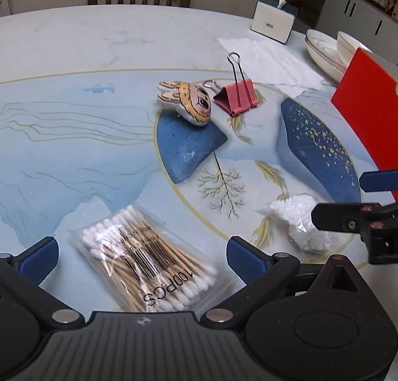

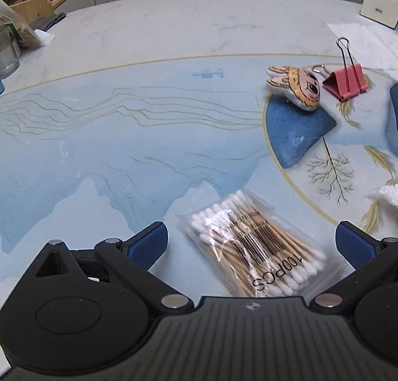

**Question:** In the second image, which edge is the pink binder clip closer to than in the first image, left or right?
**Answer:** right

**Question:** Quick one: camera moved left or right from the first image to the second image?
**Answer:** left

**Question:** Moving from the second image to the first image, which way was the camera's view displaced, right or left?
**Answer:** right

